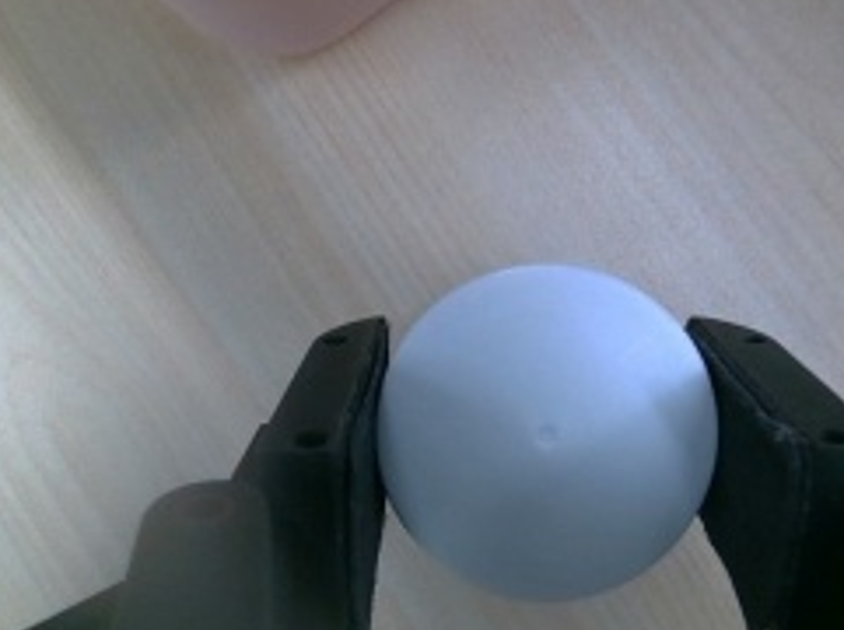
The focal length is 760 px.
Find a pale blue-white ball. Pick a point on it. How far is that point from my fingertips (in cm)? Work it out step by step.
Where the fingertips would meet: pixel (528, 375), depth: about 11.2 cm
Pale blue-white ball: pixel (544, 453), depth: about 8.4 cm
Forward = object depth - fingertip depth = 8.4 - 11.2 = -2.8 cm
Right of the fingertips: about 0.0 cm
Down from the fingertips: about 0.7 cm
Distance = sqrt(forward^2 + right^2 + down^2) = sqrt((-2.8)^2 + 0.0^2 + 0.7^2) = 2.9 cm
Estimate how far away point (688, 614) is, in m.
0.153
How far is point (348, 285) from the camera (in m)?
0.150
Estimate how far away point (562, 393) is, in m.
0.085
